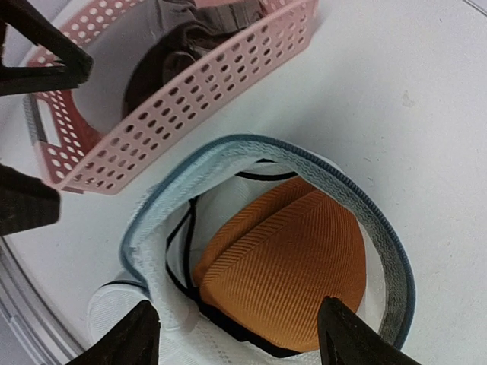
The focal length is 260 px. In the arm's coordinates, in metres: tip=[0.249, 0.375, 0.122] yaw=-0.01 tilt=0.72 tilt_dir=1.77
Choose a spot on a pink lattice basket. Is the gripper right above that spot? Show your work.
Pink lattice basket: at (92, 161)
Going straight down, the gripper lands at: (254, 294)
Gap right in the picture ≈ -0.125 m
Gap up in the picture ≈ 0.090 m
Picture right, in the arm's axes = (cos(yaw), sin(yaw)) = (cos(-0.01), sin(-0.01)) = (1.000, -0.010)
Picture up, in the arm's axes = (-sin(yaw), cos(yaw)) = (0.010, 1.000)
Move = gap right × picture right + gap up × picture up = -0.125 × (1.000, -0.010) + 0.090 × (0.010, 1.000) = (-0.124, 0.091) m
Target = tip + move = (0.249, 0.375) + (-0.124, 0.091) = (0.125, 0.466) m
Length of the move = √((-0.124)² + 0.091²) = 0.154 m
Lined up (within 0.02 m)? 0.154 ≥ 0.02, so no
